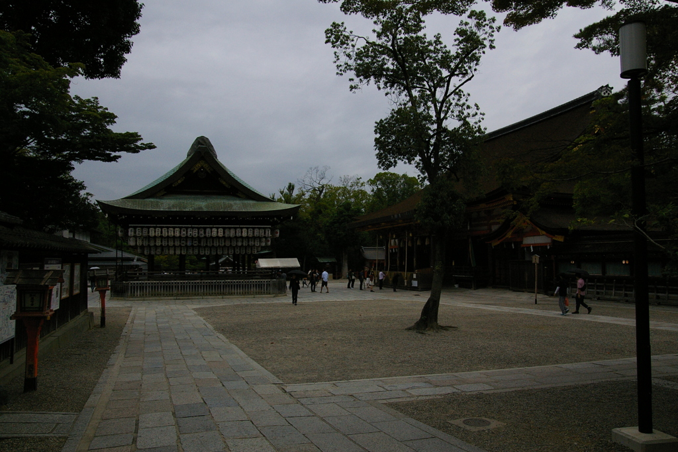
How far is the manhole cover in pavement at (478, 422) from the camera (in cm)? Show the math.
Endpoints: (462, 422), (491, 422)
Physical size ≈ 31.8 cm
Apparent size = 491 - 462 = 29 px
Focal length ≈ 450 px
Depth = focal length · physical size / apparent size = 450 · 31.8 / 29 = 493.4 cm
